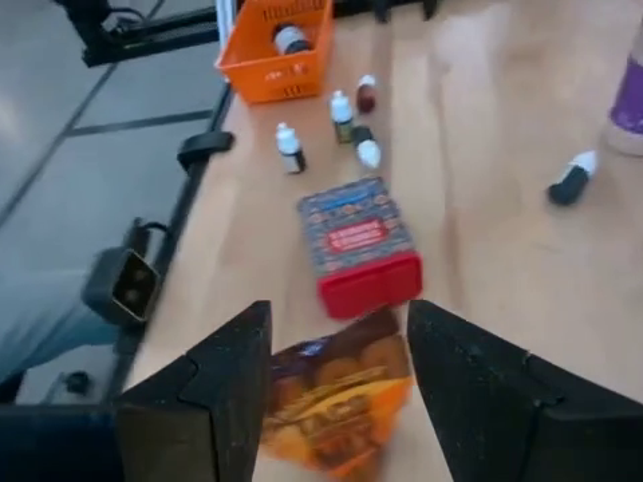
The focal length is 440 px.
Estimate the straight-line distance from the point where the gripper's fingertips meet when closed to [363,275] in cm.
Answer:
15.6

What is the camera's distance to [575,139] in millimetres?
351

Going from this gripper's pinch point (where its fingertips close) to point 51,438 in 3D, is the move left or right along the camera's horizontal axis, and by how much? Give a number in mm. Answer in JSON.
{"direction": "left", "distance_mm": 26}

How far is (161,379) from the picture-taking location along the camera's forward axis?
64mm

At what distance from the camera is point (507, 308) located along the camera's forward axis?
0.279 meters

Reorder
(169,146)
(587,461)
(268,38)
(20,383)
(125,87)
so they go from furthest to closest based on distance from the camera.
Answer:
(125,87) → (169,146) → (20,383) → (268,38) → (587,461)

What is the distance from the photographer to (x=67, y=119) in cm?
242.7

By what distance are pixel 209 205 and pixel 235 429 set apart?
1.152 ft

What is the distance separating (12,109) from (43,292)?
2660 mm

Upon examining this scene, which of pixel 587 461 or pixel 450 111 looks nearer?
pixel 587 461

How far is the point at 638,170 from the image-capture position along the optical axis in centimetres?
32.1

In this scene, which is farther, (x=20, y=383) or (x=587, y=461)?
(x=20, y=383)

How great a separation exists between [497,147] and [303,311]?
210 millimetres

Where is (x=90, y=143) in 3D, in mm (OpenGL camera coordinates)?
(-1212, 509, -2199)

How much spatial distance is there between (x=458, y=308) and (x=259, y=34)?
1.367 feet

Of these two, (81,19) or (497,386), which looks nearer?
(497,386)

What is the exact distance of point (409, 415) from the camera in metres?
0.252

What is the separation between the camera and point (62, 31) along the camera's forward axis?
331.5 cm

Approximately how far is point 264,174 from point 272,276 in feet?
0.392

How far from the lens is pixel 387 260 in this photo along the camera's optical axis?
0.868ft

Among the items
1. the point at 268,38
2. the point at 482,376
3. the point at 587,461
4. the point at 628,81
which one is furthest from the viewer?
the point at 268,38

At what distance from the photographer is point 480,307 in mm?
283

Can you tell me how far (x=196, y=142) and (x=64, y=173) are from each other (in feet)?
6.584

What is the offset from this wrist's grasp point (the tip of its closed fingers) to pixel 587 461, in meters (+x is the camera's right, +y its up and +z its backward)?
(0.026, -0.006, 0.059)

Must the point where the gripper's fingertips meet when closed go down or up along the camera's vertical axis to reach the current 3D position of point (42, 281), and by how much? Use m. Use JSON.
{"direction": "down", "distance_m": 0.056}

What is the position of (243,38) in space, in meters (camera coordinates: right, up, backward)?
(-0.091, 0.235, -0.497)

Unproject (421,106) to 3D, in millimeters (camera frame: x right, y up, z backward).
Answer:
(95, 129, -420)
